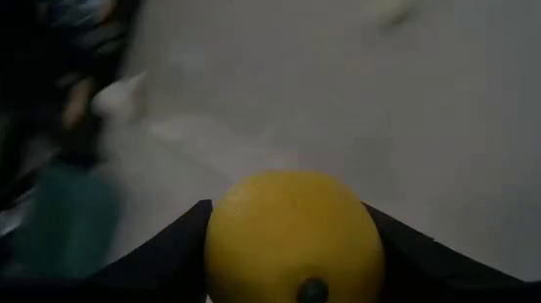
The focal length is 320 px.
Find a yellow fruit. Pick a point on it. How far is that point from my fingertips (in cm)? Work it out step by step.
Where the fingertips would meet: pixel (284, 213), depth ~ 10.9 cm
Yellow fruit: pixel (295, 251), depth ~ 6.9 cm
Ahead = object depth - fingertip depth = 6.9 - 10.9 = -4.0 cm
Right of the fingertips ~ -0.1 cm
Down from the fingertips ~ 0.1 cm
Distance = sqrt(ahead**2 + right**2 + down**2) = sqrt((-4.0)**2 + (-0.1)**2 + 0.1**2) = 4.0 cm
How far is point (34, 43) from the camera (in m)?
0.493
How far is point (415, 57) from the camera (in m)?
0.243
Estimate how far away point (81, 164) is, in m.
0.567
